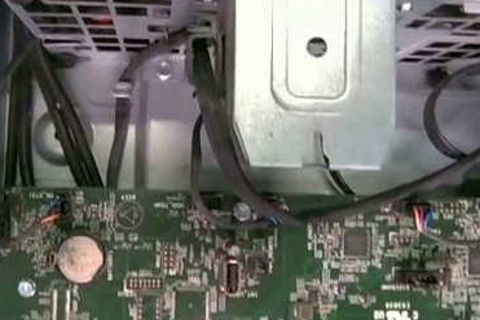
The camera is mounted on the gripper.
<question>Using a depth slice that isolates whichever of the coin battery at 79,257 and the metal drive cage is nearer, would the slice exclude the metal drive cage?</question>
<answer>No</answer>
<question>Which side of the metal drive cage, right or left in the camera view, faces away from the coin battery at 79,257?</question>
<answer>Right</answer>
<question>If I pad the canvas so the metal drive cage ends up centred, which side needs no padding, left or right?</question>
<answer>Left</answer>
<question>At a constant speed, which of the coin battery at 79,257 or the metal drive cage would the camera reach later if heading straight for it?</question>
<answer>The coin battery</answer>
